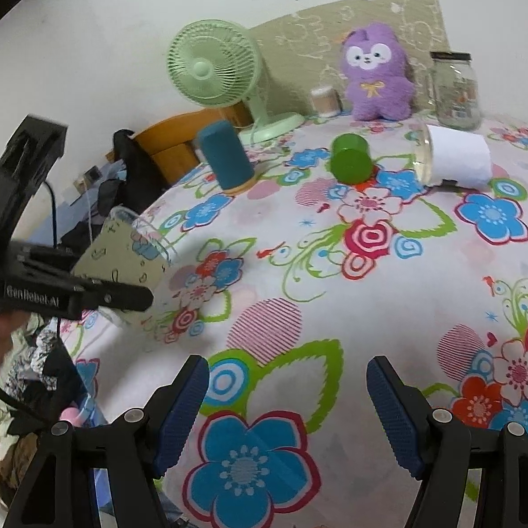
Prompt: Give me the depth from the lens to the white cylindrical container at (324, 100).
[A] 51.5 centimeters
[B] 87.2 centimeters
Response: A

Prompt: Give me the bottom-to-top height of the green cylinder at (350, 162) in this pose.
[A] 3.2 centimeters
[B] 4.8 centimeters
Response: B

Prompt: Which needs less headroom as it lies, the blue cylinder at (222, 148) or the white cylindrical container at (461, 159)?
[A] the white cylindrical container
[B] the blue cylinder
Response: A

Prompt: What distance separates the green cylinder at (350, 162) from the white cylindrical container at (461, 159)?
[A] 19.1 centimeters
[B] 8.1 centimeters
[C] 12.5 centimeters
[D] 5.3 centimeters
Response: C

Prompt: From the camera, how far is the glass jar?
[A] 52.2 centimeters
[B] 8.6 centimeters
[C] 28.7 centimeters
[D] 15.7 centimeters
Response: C

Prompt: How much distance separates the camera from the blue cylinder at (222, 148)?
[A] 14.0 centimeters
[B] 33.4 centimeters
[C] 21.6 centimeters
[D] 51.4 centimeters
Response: B

